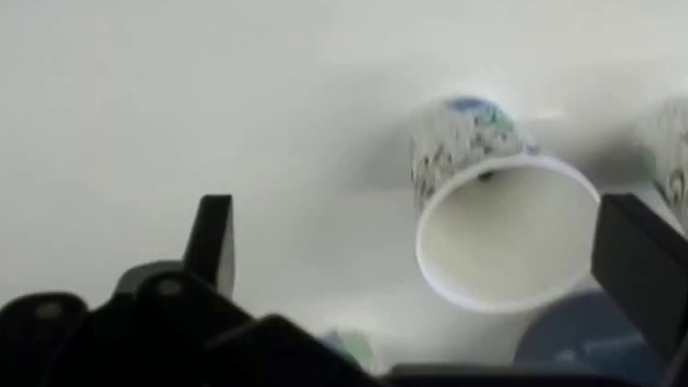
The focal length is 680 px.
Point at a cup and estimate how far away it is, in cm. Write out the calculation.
Position in the image: (505, 200)
Edge pixels: (501, 110), (509, 311)
Apparent size = sqrt((509 - 501)^2 + (311 - 110)^2) = 201 px
Physical size: about 10.5 cm
Distance from the camera = focal length * physical size / apparent size = 680 * 10.5 / 201 = 35.5 cm
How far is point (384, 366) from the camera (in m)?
0.51
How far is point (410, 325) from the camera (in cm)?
48.6
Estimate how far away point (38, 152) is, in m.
0.42
